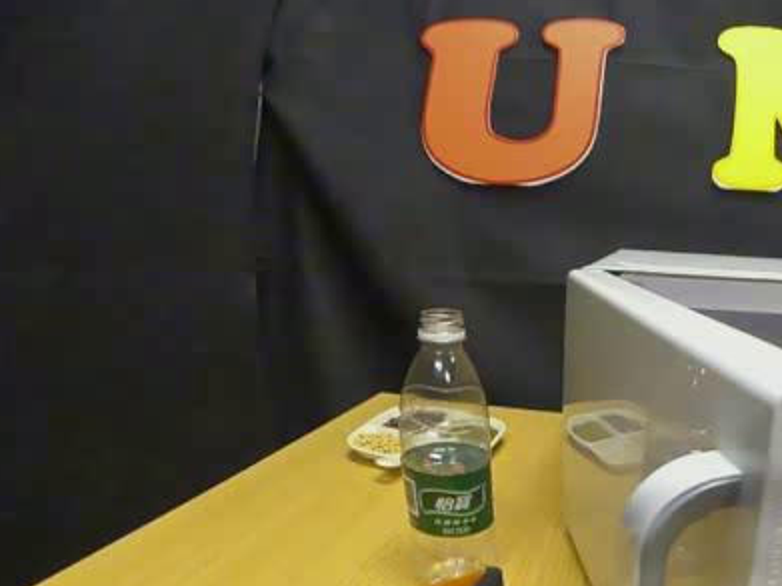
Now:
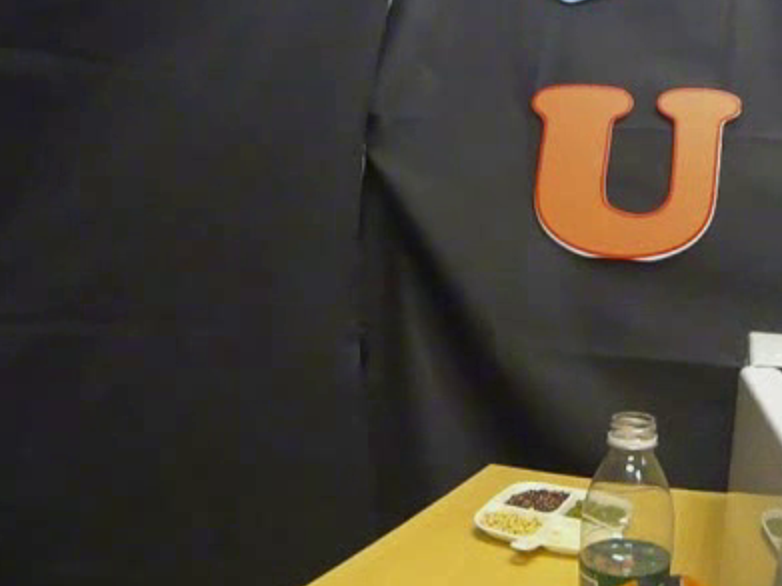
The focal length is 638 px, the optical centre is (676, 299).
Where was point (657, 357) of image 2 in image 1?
[539, 280]
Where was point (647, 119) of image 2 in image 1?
[532, 49]
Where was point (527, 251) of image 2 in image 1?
[414, 180]
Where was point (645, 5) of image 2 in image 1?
out of view
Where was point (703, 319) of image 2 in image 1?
[587, 243]
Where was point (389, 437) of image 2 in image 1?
[286, 368]
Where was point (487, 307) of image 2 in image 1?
[375, 238]
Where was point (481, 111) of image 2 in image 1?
[372, 47]
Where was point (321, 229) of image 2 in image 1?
[218, 169]
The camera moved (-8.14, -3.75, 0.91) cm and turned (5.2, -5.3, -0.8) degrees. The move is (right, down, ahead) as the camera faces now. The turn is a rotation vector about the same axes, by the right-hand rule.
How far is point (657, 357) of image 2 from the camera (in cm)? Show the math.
In image 1: (539, 280)
Lens distortion: too large to triangulate
Depth by eye ≈ 85.5 cm
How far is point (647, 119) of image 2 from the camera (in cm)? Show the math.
In image 1: (532, 49)
Lens distortion: too large to triangulate
Depth by eye ≈ 88.1 cm
